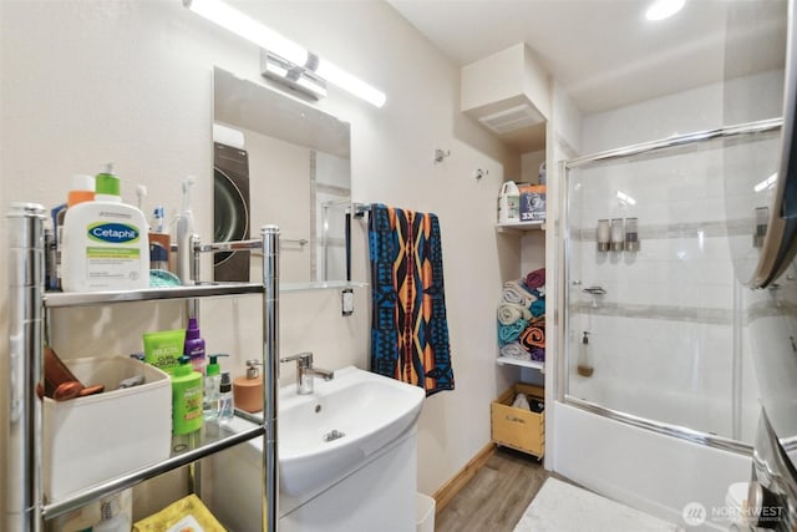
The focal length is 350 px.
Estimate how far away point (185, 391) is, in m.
0.643
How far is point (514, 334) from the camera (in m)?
2.268
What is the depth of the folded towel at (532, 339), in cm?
220.1
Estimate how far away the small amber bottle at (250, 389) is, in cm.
93.1
